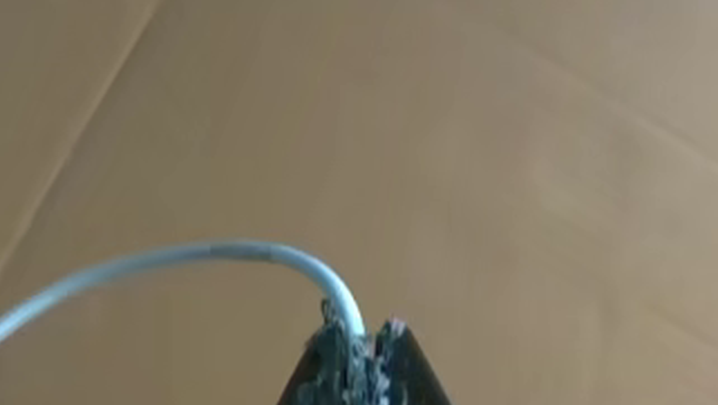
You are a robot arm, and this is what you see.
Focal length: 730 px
Looking through the camera, pixel 435,10 is about thirty-one centimetres away.
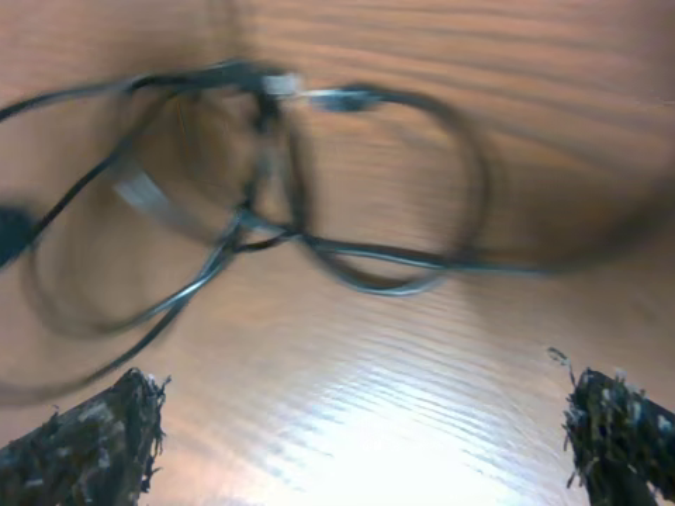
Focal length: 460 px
Looking through the camera, pixel 18,87 is about thirty-five centimetres away.
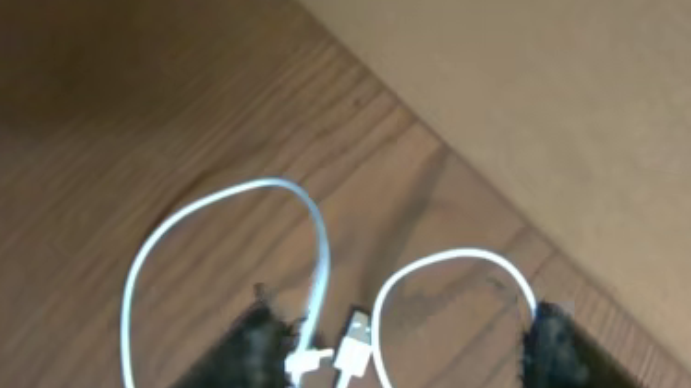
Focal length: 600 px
Looking through the camera, pixel 592,335 is about thirty-two centimetres away.
